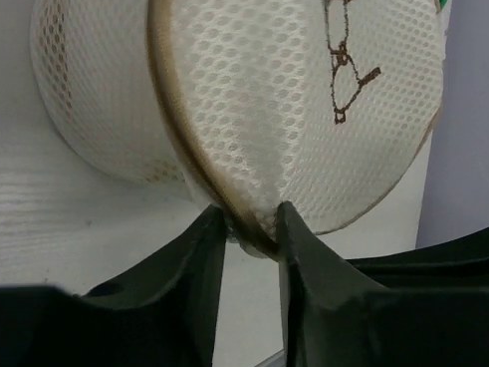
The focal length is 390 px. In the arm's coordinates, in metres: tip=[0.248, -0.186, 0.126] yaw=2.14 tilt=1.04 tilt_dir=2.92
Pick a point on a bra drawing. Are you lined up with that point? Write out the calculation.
Bra drawing: pixel (347, 61)
Going straight down, the gripper lands at: (116, 164)
Error right in the picture ≈ 0.033 m
Error up in the picture ≈ 0.055 m
Picture right, in the arm's axes = (cos(yaw), sin(yaw)) = (cos(2.14), sin(2.14)) = (-0.539, 0.842)
Picture up, in the arm's axes = (-sin(yaw), cos(yaw)) = (-0.842, -0.539)
Move = error right * picture right + error up * picture up = 0.033 * (-0.539, 0.842) + 0.055 * (-0.842, -0.539) = (-0.064, -0.002) m
New position = tip + move = (0.248, -0.186) + (-0.064, -0.002) = (0.184, -0.188) m
Length of the move = sqrt((-0.064)^2 + (-0.002)^2) = 0.064 m
Lined up (within 0.02 m)? 0.064 >= 0.02, so no
